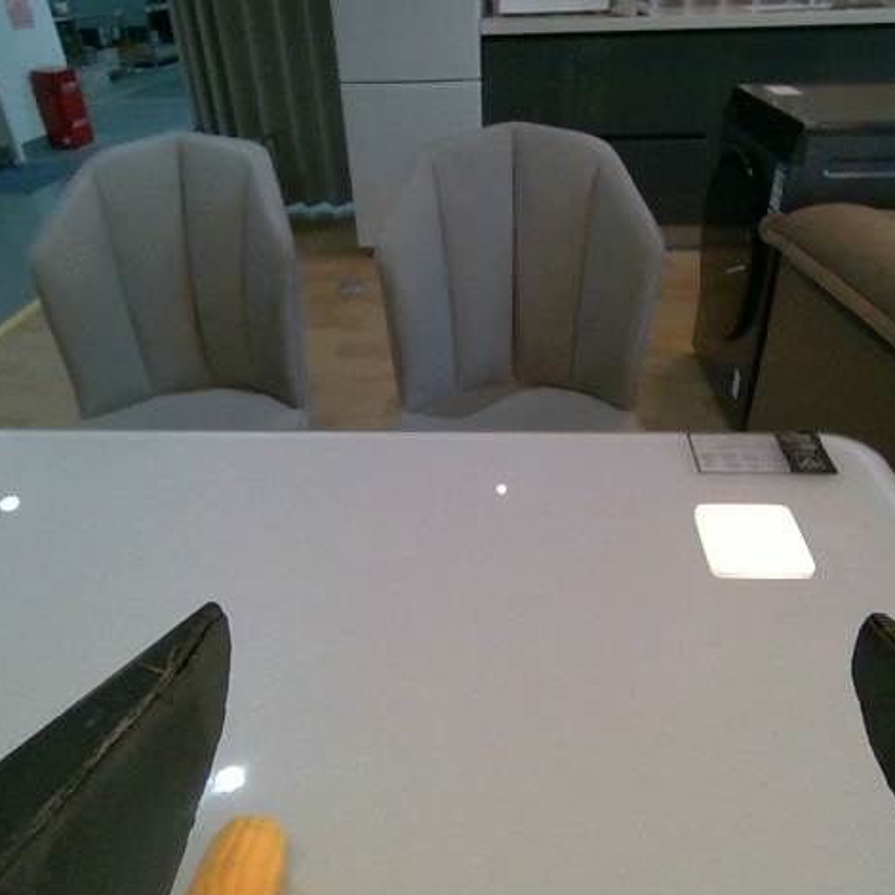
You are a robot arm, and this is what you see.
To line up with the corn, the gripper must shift left.
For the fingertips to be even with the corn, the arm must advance 151 mm.
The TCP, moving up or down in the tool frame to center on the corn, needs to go 295 mm down.
